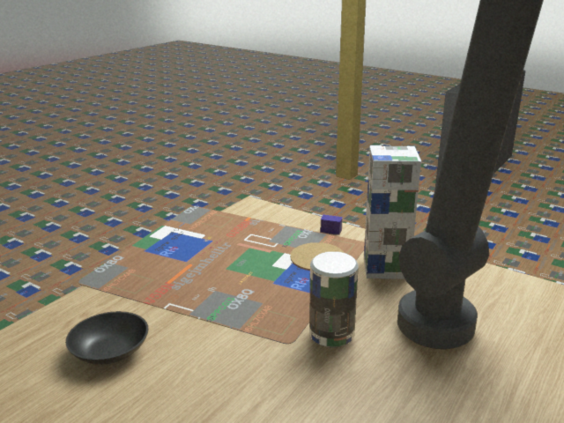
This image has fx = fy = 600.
Question: how far away is the block @ x=330, y=225 from the can @ x=332, y=299
Answer in a sentence.
Answer: The actual distance between the can @ x=332, y=299 and the block @ x=330, y=225 is close to 361 millimeters.

Question: How far from the box @ x=389, y=208 is the bowl @ x=107, y=337? Answer in a sentence.
Answer: distance from the bowl @ x=107, y=337 to the box @ x=389, y=208 is roughly 466 millimeters

Question: checking depth order, the box @ x=389, y=208 or point x=532, y=411 nearer the camera? Answer in a sentence.
Answer: Between the box @ x=389, y=208 and point x=532, y=411, the one more in the foreground is point x=532, y=411.

